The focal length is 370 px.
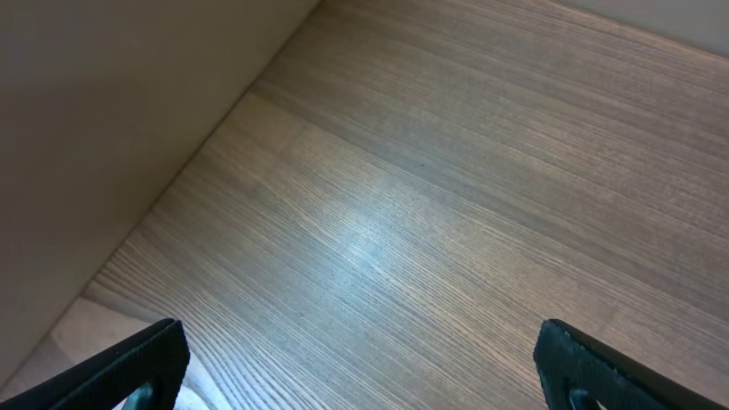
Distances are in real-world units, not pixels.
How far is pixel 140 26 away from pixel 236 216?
0.676 ft

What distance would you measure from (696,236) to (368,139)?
1.057 feet

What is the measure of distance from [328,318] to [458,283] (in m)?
0.131

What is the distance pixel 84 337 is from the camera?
0.414 meters

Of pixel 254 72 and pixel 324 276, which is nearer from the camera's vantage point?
pixel 324 276

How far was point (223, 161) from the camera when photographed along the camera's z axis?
0.451 meters

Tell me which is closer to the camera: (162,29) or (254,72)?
(162,29)

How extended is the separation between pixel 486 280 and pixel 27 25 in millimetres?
425

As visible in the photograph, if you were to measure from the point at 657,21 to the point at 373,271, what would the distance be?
1.293ft

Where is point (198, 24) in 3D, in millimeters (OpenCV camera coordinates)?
(-173, -188, 381)

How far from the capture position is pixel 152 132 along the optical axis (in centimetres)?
39.9

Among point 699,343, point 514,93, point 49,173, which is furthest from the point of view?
point 514,93

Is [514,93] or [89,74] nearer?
[89,74]

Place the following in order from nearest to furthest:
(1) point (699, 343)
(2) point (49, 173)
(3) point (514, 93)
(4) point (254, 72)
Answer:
1. (1) point (699, 343)
2. (2) point (49, 173)
3. (3) point (514, 93)
4. (4) point (254, 72)

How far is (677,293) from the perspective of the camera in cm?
31.3

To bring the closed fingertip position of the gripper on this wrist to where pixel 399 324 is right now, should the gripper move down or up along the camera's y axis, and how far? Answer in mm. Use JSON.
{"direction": "down", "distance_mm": 78}

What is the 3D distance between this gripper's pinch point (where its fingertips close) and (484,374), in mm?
275

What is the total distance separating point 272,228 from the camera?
0.409 meters

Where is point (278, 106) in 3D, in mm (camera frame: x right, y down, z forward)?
(-109, -124, 462)

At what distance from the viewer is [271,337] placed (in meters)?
0.371

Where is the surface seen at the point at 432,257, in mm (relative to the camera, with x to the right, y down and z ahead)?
(65, 51, 364)

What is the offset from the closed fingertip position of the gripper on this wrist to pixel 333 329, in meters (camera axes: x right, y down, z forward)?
(-0.031, 0.087, 0.266)

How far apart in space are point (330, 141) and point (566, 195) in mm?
255

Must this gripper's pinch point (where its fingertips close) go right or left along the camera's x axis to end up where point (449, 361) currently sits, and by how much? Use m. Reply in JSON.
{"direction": "right", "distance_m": 0.076}

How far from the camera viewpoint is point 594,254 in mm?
335

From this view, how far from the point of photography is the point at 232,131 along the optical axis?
46.3cm

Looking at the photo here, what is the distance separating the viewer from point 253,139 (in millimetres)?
453
